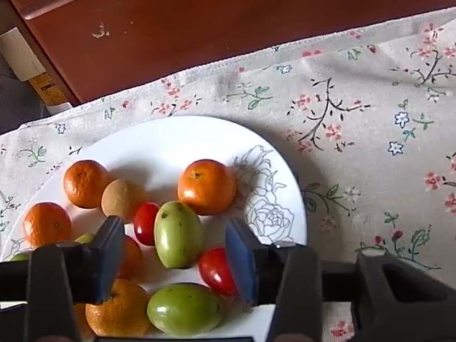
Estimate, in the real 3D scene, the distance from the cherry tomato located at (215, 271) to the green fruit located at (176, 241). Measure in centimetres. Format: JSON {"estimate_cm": 3.0}
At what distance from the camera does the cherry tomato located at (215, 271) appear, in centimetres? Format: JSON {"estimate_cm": 18.7}
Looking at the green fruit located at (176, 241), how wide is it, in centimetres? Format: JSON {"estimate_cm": 2.7}
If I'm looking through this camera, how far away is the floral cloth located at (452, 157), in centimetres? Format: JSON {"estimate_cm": 19.1}
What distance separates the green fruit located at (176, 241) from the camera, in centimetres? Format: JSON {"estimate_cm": 20.9}
